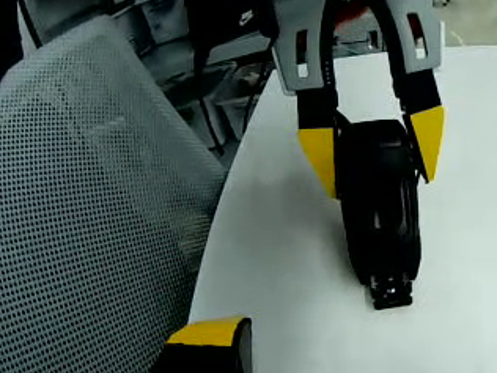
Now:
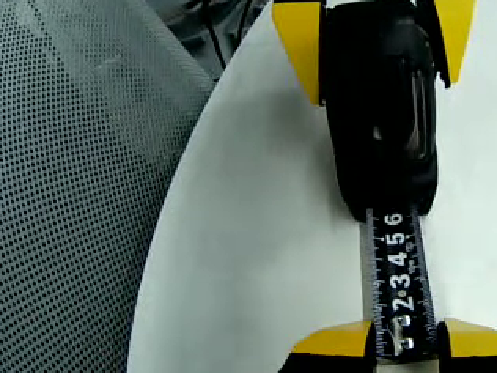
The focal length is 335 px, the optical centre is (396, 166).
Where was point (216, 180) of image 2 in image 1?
[243, 250]
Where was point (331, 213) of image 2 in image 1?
[342, 276]
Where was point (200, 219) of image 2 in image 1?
[234, 282]
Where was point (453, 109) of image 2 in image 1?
[432, 187]
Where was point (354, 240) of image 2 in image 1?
[361, 298]
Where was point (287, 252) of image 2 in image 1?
[310, 305]
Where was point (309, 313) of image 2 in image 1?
[332, 349]
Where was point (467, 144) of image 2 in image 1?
[445, 215]
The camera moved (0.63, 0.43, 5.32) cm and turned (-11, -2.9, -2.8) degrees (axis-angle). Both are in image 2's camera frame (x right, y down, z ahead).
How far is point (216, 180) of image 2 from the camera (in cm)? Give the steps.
In image 1: (243, 250)
Lens distortion: too large to triangulate
Estimated depth ~ 18.0 cm
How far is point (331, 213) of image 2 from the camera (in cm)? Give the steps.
In image 1: (342, 276)
Lens distortion: too large to triangulate
Estimated depth ~ 16.3 cm
